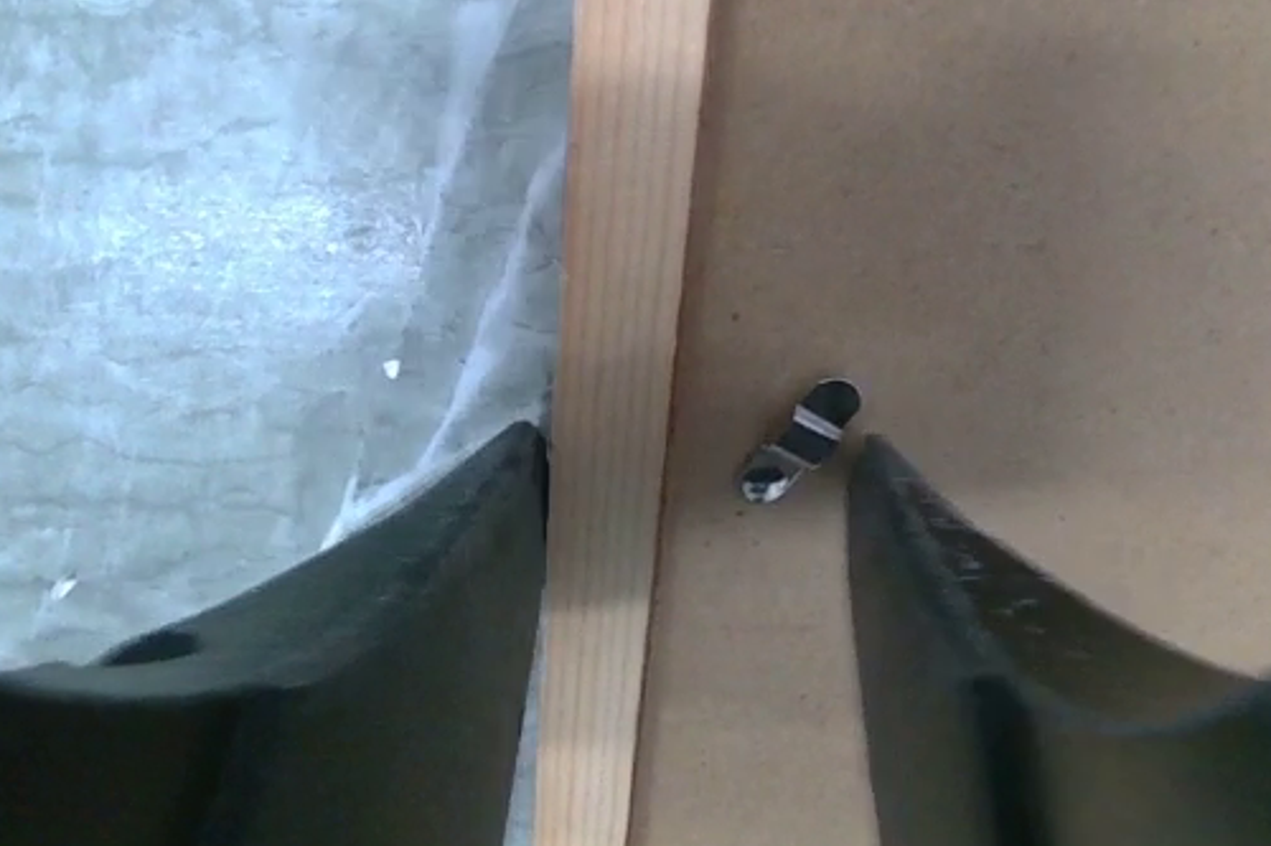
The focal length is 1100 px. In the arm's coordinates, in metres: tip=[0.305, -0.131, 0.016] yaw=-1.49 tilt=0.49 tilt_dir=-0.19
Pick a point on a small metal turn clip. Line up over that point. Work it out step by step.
Small metal turn clip: pixel (799, 438)
Where the gripper would land: (697, 429)
Error right in the image ≈ 0.014 m
Error up in the image ≈ -0.001 m
Image right, in the arm's axes = (cos(yaw), sin(yaw)) = (cos(-1.49), sin(-1.49)) = (0.081, -0.997)
Image up, in the arm's axes = (-sin(yaw), cos(yaw)) = (0.997, 0.081)
Move = error right × image right + error up × image up = 0.014 × (0.081, -0.997) + (-0.001) × (0.997, 0.081) = (0.000, -0.014) m
New position = tip + move = (0.305, -0.131) + (0.000, -0.014) = (0.305, -0.145) m
Distance to move = √(0.000² + (-0.014)²) = 0.014 m
Lined up before moving (within 0.02 m)? 0.014 < 0.02, so yes
